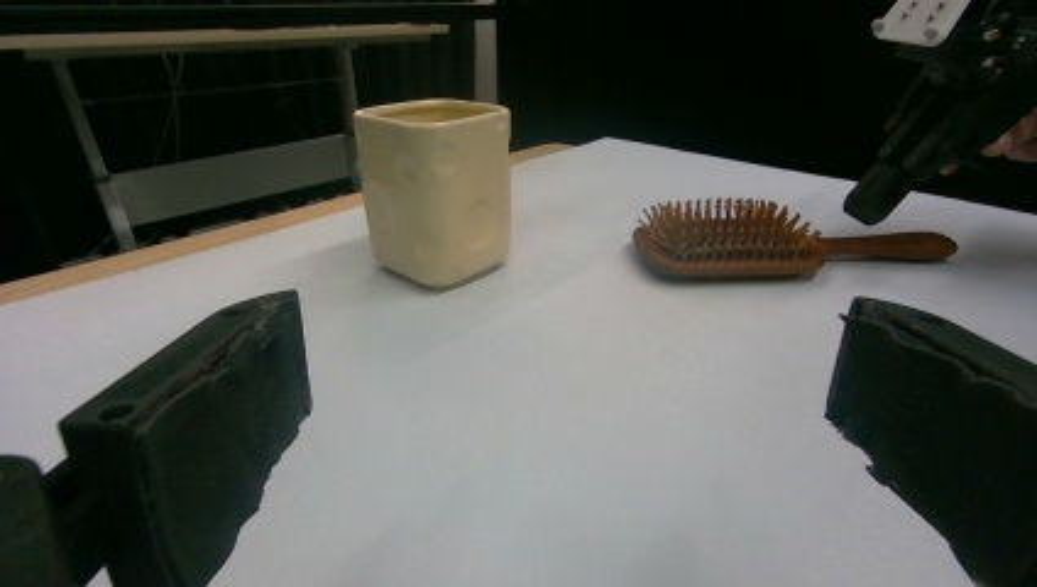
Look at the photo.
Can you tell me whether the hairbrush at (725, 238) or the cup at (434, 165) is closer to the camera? The cup, by the look of it.
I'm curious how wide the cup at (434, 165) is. Roughly 9.8 cm.
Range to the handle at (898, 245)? The depth is 39.5 cm.
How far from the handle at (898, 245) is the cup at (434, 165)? That's roughly 34.7 cm.
